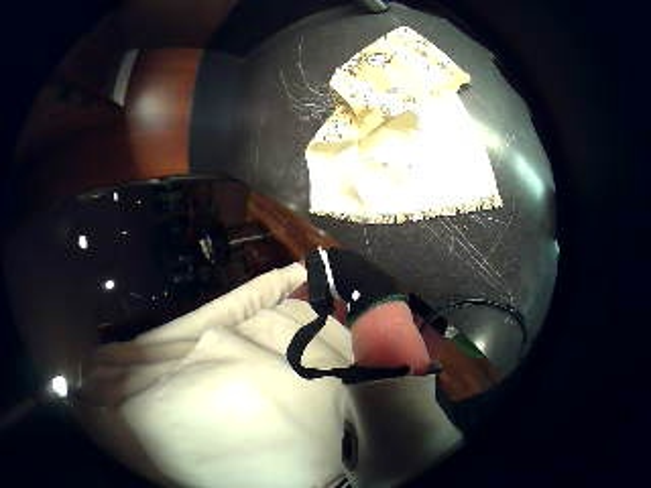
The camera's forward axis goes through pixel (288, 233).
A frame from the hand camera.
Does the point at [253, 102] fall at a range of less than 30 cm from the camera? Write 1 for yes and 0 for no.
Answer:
0
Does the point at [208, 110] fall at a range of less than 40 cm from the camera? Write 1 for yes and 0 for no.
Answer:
0
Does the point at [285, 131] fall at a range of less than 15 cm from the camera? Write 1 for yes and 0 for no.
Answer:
0
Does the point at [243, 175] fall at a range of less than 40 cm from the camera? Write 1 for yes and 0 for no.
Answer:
0
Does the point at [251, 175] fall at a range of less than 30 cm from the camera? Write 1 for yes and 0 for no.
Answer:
0
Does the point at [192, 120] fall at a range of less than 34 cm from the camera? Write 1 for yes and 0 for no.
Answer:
0
